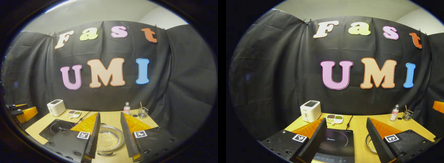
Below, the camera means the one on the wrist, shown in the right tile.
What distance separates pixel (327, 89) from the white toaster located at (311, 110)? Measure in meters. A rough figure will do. about 0.28 m
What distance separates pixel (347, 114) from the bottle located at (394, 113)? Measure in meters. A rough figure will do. about 0.45 m
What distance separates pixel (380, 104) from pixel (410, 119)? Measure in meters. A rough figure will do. about 0.41 m
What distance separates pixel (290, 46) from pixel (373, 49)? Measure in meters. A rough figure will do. about 0.83 m
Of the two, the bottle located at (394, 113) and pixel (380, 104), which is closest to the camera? the bottle located at (394, 113)
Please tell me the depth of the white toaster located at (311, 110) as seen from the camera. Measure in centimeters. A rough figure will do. about 56 cm
